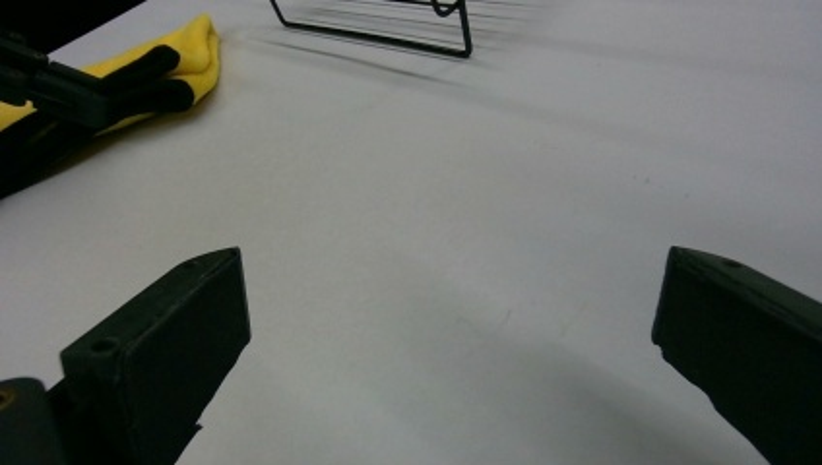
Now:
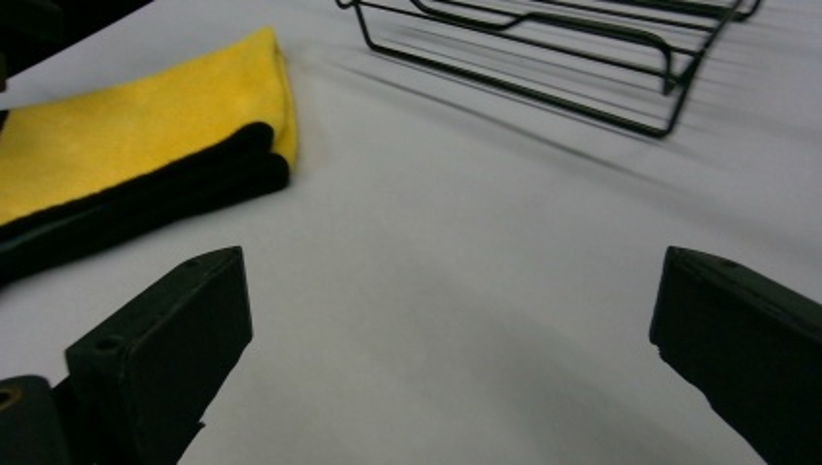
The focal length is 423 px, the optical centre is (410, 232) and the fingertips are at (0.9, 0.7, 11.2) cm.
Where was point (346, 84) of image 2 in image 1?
[261, 51]
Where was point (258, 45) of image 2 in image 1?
[194, 25]
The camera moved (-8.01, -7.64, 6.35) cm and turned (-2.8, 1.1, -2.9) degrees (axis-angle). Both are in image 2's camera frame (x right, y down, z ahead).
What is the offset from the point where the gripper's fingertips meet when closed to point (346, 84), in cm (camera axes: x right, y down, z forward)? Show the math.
Match in image 1: (261, 51)
Lens distortion: small
Corrected for the turn = (261, 51) rotated by (2.8, -1.1, 2.9) degrees = (258, 17)
Parallax in x = 258 - 346 = -88 px
Pixels from centre = 258 - 410 = -152 px
Depth = (focal length × move right - pixels from centre × move ahead) / parallax = (423 × (-8.01) - (-152) × 6.35) / (-88) = (-3388.23 - (-965.2)) / (-88) = -2423.03 / (-88) = 27.5 cm
Right of the camera = (x - centre x) × depth / focal length = (346 - 410) × 27.5 / 423 = -4.2 cm
Down from the camera = (y - centre y) × depth / focal length = (84 - 232) × 27.5 / 423 = -9.6 cm
From the fingertips = (right, down, depth) - fingertips = (-4.2, -9.6, 27.5) - (0.9, 0.7, 11.2) = (-5.1, -10.3, 16.3) cm
Would the fingertips close on that exact spot? no
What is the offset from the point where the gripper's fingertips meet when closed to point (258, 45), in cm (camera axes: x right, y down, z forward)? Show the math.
Match in image 1: (194, 25)
Lens distortion: small
Corrected for the turn = (194, 25) rotated by (2.8, -1.1, 2.9) degrees = (189, -15)
Parallax in x = 189 - 258 = -69 px
Pixels from centre = 189 - 410 = -221 px
Depth = (focal length × move right - pixels from centre × move ahead) / parallax = (423 × (-8.01) - (-221) × 6.35) / (-69) = (-3388.23 - (-1403.35)) / (-69) = -1984.88 / (-69) = 28.8 cm
Right of the camera = (x - centre x) × depth / focal length = (258 - 410) × 28.8 / 423 = -10.3 cm
Down from the camera = (y - centre y) × depth / focal length = (45 - 232) × 28.8 / 423 = -12.7 cm
From the fingertips = (right, down, depth) - fingertips = (-10.3, -12.7, 28.8) - (0.9, 0.7, 11.2) = (-11.2, -13.4, 17.6) cm
Would the fingertips close on that exact spot? no
